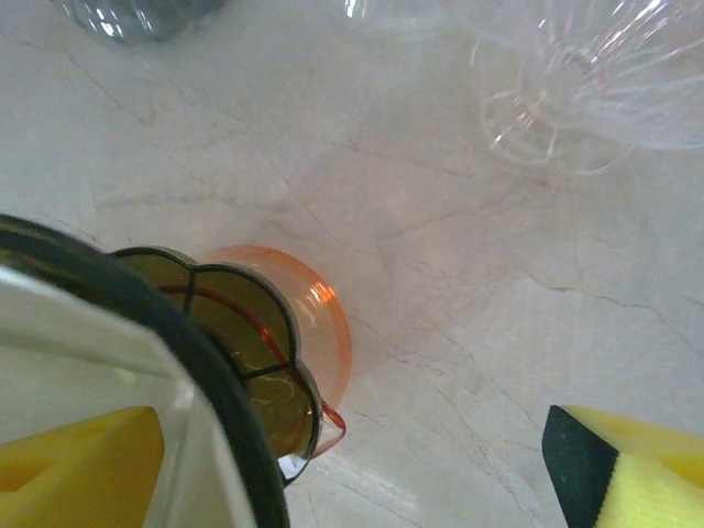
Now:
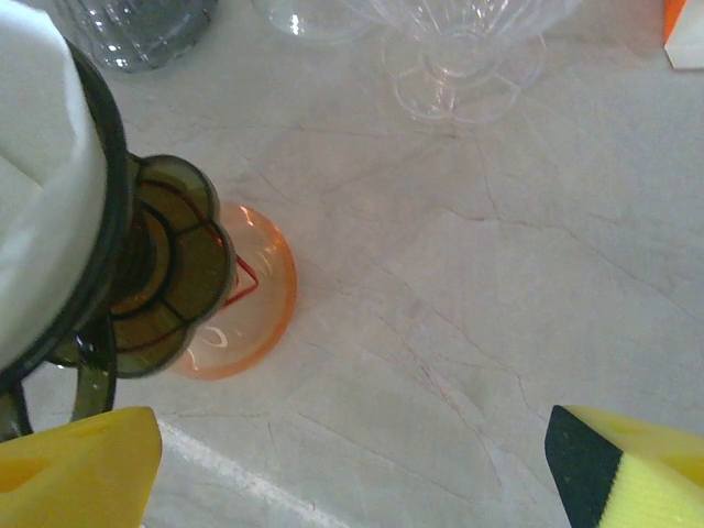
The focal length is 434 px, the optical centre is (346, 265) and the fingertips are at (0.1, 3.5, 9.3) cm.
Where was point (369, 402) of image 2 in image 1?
[419, 478]
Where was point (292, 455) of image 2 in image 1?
[333, 526]
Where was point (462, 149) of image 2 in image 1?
[552, 201]
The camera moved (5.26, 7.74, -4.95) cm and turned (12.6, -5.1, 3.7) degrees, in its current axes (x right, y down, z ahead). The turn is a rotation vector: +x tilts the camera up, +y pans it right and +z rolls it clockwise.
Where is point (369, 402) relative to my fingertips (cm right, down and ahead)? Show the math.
Match in image 1: (419, 478)
Lens distortion: small
With the camera's turn undone = (419, 478) rotated by (-12.6, 5.1, -3.7) degrees = (494, 612)
Parallax in y = 612 - 402 = 210 px
Pixels from centre = 612 - 265 = 347 px
Depth = (focal length * move down - pixels from centre * move ahead) / parallax = (434 * 7.74 - 347 * (-4.95)) / 210 = (3359.16 - (-1717.65)) / 210 = 5076.81 / 210 = 24.2 cm
Right of the camera = (x - centre x) * depth / focal length = (369 - 346) * 24.2 / 434 = 1.3 cm
Down from the camera = (y - centre y) * depth / focal length = (402 - 265) * 24.2 / 434 = 7.6 cm
From the fingertips = (right, down, depth) - fingertips = (1.3, 7.6, 24.2) - (0.1, 3.5, 9.3) = (1.2, 4.1, 14.9) cm
If I closed now, would that point be between the fingertips? no
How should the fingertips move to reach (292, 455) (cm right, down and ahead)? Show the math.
Match in image 1: (333, 526)
Lens distortion: small
With the camera's turn undone = (333, 526) rotated by (-12.6, 5.1, -3.7) degrees = (397, 679)
Parallax in y = 679 - 455 = 224 px
Pixels from centre = 679 - 265 = 414 px
Depth = (focal length * move down - pixels from centre * move ahead) / parallax = (434 * 7.74 - 414 * (-4.95)) / 224 = (3359.16 - (-2049.3)) / 224 = 5408.46 / 224 = 24.1 cm
Right of the camera = (x - centre x) * depth / focal length = (292 - 346) * 24.1 / 434 = -3.0 cm
Down from the camera = (y - centre y) * depth / focal length = (455 - 265) * 24.1 / 434 = 10.6 cm
From the fingertips = (right, down, depth) - fingertips = (-3.0, 10.6, 24.1) - (0.1, 3.5, 9.3) = (-3.1, 7.1, 14.8) cm
If I closed now, would that point be between the fingertips? no
